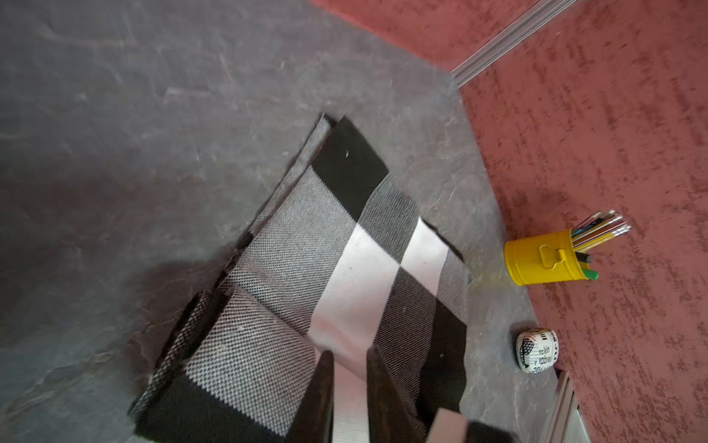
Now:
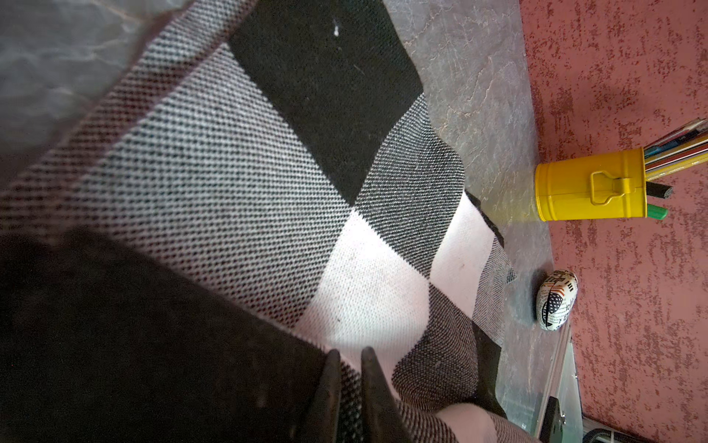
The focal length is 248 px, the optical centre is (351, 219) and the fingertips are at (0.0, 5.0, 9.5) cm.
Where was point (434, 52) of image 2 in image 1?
[411, 178]
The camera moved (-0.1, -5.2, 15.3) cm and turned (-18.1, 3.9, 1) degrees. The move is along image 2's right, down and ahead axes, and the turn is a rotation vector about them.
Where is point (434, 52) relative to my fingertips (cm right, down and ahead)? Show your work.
Match in image 1: (411, 178)
Lens distortion: small, but non-square pixels can throw off triangulation
Estimated depth ~ 20.2 cm
Right of the camera ~ 6.8 cm
Down from the camera ~ -12.8 cm
From the fingertips = (right, down, depth) - fingertips = (6.8, -12.8, 20.2) - (0.0, 5.0, 9.5) = (6.8, -17.8, 10.7) cm
Between the fingers? no
